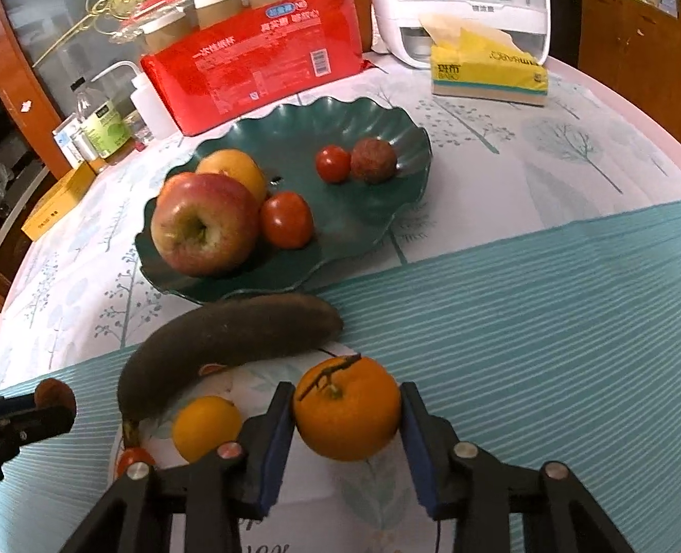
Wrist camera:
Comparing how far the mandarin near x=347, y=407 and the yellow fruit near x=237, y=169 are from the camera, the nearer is the mandarin.
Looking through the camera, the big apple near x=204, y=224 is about 157 millimetres away.
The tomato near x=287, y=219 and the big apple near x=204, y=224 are 48 millimetres apart.
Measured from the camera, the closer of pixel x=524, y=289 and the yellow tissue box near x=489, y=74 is pixel x=524, y=289.
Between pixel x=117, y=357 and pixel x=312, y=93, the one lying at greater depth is pixel x=312, y=93.
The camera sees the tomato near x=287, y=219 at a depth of 180 millimetres.
